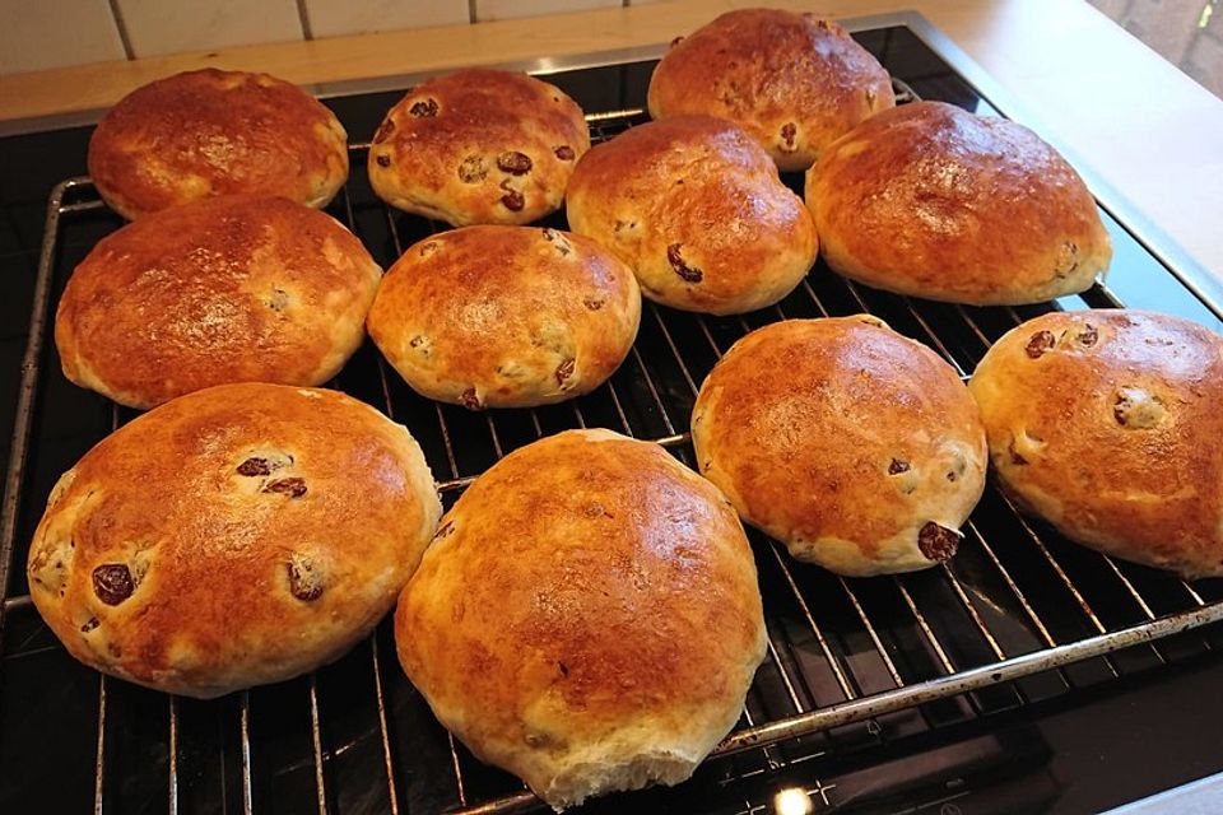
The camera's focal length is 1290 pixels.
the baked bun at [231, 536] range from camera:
13 inches
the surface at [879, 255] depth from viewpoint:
18 inches
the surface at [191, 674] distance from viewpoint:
13 inches
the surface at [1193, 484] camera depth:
14 inches
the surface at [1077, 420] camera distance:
15 inches
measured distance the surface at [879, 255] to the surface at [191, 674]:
10 inches
